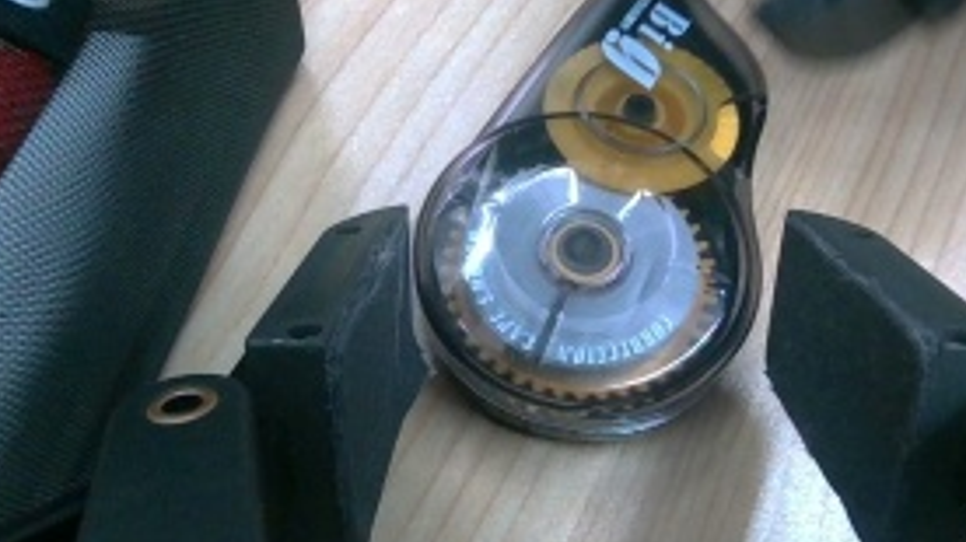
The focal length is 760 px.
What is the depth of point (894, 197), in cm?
12.9
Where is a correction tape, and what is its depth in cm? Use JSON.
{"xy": [589, 260], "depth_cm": 8.9}
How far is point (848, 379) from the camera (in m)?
0.079
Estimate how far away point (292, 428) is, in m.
0.068
